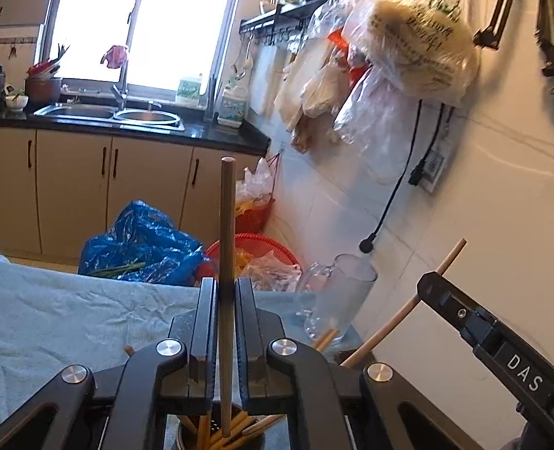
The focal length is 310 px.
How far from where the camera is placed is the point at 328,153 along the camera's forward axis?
3.135 ft

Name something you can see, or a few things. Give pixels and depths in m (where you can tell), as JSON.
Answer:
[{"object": "table", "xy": [29, 329], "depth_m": 0.321}, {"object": "clear glass mug", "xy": [339, 299]}, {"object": "chopstick", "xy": [227, 254]}]

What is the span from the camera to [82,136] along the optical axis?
1.082 meters

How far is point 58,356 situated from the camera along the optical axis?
1.024 feet

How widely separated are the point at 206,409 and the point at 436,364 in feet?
2.012

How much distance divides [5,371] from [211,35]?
1.931m

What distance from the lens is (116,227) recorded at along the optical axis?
0.825 metres

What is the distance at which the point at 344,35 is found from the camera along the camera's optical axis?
0.525 metres

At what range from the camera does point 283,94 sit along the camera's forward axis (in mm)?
1095

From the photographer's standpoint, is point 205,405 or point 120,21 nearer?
point 205,405

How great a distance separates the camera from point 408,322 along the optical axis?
60.8cm

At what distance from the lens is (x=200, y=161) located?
133.6 centimetres

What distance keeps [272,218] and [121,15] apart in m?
1.503

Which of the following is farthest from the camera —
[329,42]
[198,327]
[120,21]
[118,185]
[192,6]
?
[192,6]

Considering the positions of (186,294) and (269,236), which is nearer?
(186,294)

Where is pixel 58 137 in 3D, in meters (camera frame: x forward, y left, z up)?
(1.037, 0.925, 0.374)

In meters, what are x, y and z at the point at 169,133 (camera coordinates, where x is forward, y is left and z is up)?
(1.248, 0.464, 0.403)

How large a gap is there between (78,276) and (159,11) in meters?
1.703
